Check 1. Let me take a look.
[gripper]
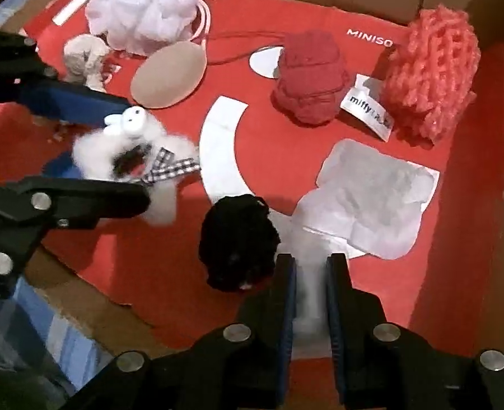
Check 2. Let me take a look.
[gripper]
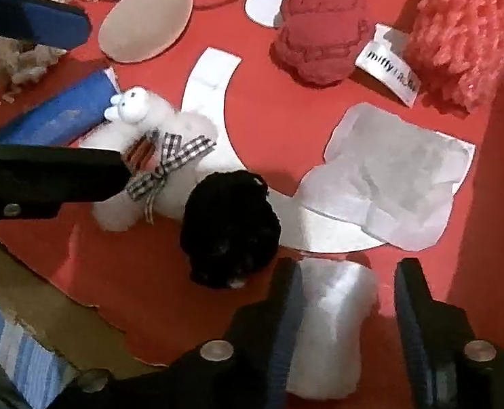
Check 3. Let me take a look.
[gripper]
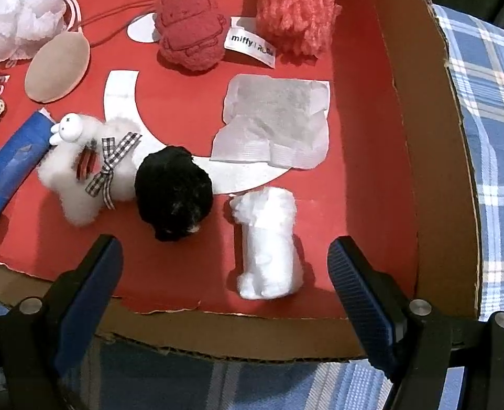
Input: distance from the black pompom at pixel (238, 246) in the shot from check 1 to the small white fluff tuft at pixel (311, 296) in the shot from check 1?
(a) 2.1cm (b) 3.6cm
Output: b
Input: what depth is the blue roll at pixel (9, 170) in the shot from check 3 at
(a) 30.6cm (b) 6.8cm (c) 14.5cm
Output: c
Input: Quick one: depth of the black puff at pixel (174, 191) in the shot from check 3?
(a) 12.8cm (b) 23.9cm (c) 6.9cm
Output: a
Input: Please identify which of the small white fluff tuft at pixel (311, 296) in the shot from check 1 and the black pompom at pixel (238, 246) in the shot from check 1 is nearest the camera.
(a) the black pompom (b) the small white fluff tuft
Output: b
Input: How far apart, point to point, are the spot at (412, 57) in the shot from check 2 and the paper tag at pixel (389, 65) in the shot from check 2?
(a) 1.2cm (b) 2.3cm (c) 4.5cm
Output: a
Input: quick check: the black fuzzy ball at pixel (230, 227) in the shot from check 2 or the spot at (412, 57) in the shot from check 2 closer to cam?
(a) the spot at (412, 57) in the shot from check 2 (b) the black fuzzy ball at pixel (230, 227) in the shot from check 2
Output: b
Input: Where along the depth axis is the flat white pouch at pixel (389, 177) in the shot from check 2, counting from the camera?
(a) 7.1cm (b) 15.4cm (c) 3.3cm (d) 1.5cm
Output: b
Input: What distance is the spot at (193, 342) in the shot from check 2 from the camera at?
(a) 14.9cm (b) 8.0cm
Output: a
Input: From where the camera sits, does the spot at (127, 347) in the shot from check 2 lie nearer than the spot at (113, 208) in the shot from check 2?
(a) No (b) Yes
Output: b
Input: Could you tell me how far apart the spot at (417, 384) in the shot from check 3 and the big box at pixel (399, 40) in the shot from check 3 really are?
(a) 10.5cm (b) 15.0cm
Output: b
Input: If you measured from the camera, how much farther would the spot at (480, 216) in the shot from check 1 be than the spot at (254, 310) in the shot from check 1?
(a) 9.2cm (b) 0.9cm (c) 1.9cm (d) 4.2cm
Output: d
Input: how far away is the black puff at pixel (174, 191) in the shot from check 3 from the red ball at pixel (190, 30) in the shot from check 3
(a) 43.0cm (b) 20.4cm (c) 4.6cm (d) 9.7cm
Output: d
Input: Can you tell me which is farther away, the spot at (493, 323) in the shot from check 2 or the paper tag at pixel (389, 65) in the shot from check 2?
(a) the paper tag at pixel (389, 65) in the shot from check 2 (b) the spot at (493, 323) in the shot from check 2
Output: a
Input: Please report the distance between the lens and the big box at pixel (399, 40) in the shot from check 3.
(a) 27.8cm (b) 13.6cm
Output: b
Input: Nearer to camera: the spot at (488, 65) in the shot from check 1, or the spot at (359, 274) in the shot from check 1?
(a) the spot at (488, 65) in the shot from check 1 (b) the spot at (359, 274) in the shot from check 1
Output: b
